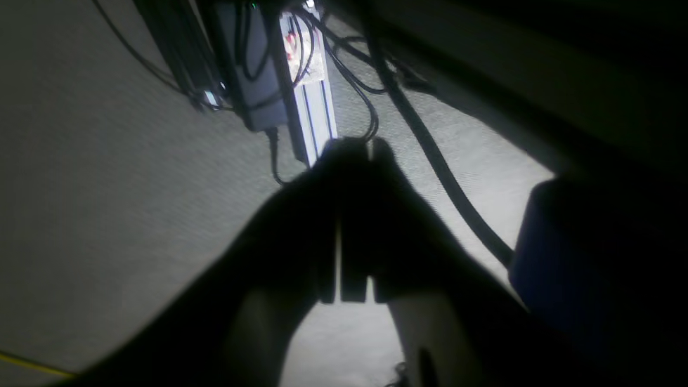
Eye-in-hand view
<question>Need depth of the surface at (160, 293) from the camera. (in inches) Tell me briefly.</question>
<answer>30.6 inches.</answer>
<question>How far does the surface at (31, 244) sit from the surface at (170, 248)? (in inches) Tell me briefly.</question>
<answer>It comes to 8.3 inches.</answer>
<question>Find the distance between the surface at (31, 244) and the camera. (in inches) Tell me briefly.</question>
<answer>25.4 inches or so.</answer>
